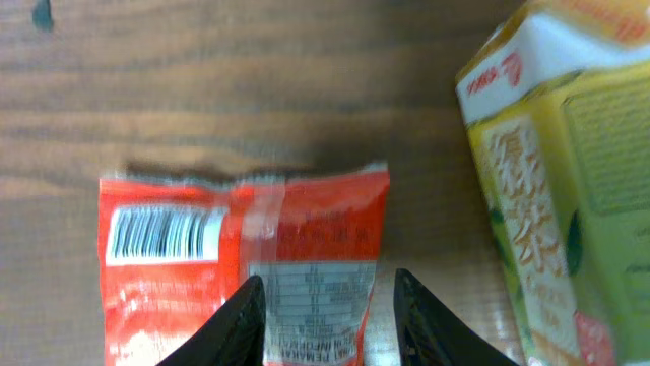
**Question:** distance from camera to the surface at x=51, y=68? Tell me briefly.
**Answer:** Looks like 5.8 in.

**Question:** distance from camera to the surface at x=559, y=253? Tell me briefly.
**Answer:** Looks like 3.5 in.

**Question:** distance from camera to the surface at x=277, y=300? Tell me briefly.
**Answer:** Looks like 4.7 in.

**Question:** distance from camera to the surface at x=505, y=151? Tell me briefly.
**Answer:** Looks like 4.2 in.

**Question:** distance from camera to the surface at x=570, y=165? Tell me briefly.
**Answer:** Looks like 3.1 in.

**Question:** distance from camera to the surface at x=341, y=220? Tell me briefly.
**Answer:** Looks like 4.6 in.

